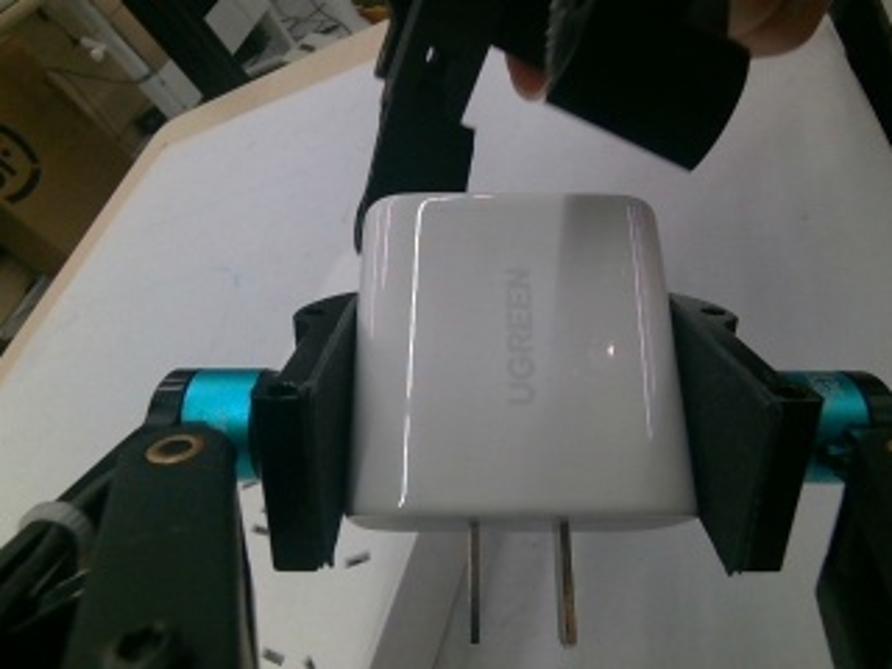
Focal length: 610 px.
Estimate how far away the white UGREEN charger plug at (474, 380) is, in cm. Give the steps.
True size: about 4.2 cm
Opposite edges: (358, 380), (675, 380)
Apparent size = 675 - 358 = 317 px
Depth = focal length * true size / apparent size = 610 * 4.2 / 317 = 8.1 cm
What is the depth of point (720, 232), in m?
0.216
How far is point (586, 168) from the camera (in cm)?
26.9
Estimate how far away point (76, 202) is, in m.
2.323
